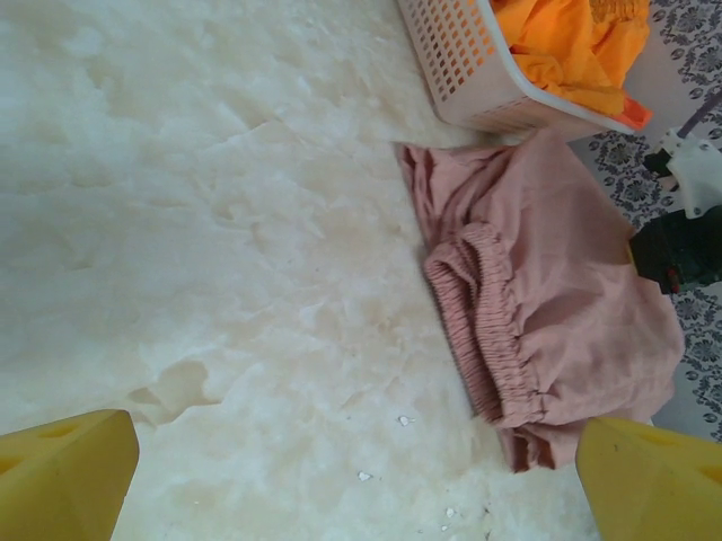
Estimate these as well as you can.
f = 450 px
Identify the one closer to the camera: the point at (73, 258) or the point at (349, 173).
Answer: The point at (73, 258).
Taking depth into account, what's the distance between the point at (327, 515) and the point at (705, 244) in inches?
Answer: 14.2 inches.
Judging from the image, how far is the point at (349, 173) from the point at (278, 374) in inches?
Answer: 6.9 inches.
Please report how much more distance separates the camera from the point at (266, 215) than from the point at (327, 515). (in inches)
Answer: 1.6 inches.
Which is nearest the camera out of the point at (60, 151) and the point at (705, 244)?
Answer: The point at (60, 151).
